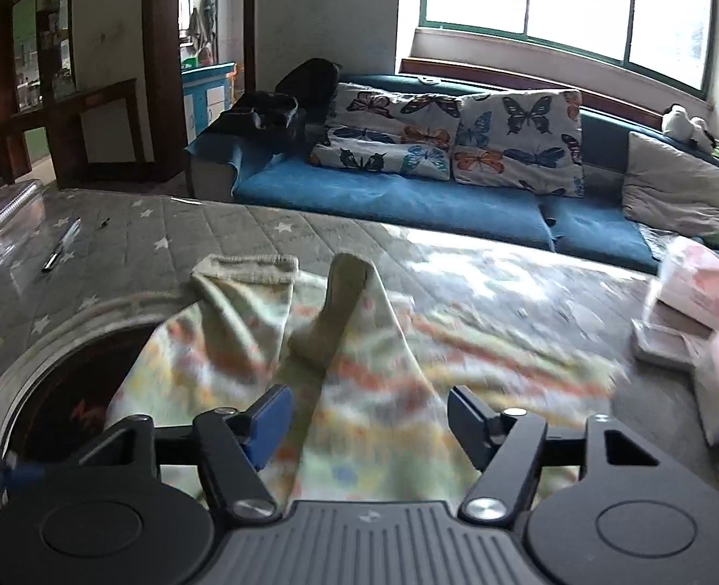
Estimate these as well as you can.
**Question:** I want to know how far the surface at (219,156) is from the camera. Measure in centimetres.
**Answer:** 131.7 centimetres

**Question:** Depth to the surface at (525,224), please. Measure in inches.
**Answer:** 49.6 inches

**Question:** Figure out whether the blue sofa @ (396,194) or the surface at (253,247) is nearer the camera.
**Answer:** the surface at (253,247)

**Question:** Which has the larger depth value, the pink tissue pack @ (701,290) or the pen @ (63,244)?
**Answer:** the pen

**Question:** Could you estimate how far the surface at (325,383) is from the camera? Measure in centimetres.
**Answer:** 23.7 centimetres

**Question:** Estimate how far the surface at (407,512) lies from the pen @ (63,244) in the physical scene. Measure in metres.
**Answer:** 0.566 metres

